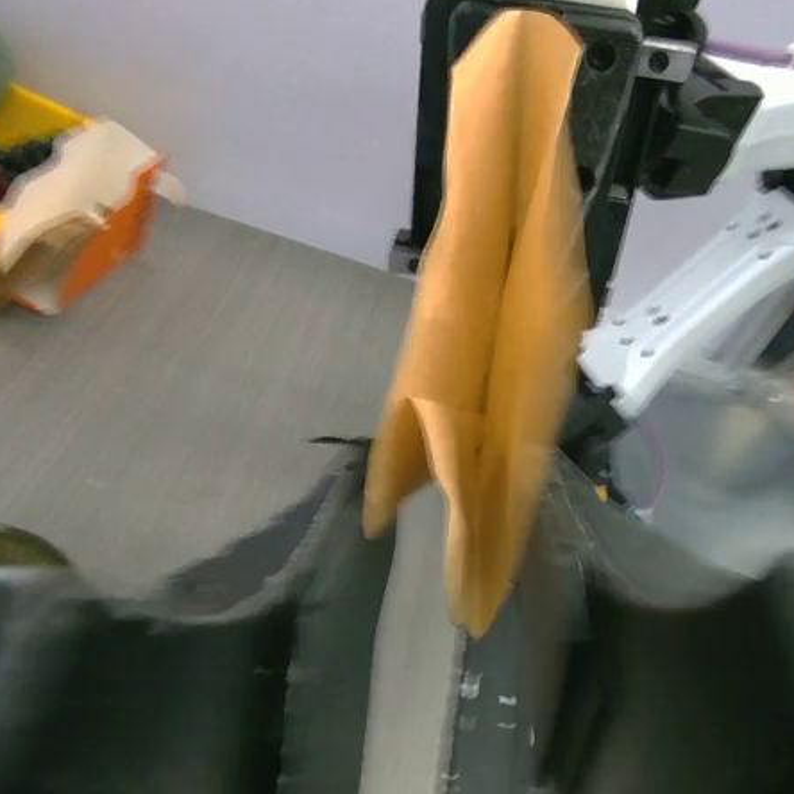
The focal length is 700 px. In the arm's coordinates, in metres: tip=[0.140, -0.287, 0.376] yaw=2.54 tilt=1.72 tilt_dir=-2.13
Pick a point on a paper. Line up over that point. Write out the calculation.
Paper: at (481, 390)
Going straight down, the gripper lands at: (454, 454)
Error right in the image ≈ -0.003 m
Error up in the image ≈ -0.012 m, after correcting for the viewing angle (in raw pixels, the point is above the landing spot)
Image right, in the arm's axes = (cos(yaw), sin(yaw)) = (cos(2.54), sin(2.54)) = (-0.824, 0.566)
Image up, in the arm's axes = (-sin(yaw), cos(yaw)) = (-0.566, -0.824)
Move = error right × image right + error up × image up = -0.003 × (-0.824, 0.566) + (-0.012) × (-0.566, -0.824) = (0.009, 0.008) m
Goal = tip + move = (0.140, -0.287) + (0.009, 0.008) = (0.149, -0.279) m
Length of the move = √(0.009² + 0.008²) = 0.012 m
Lined up before moving (within 0.02 m)? 0.012 < 0.02, so yes
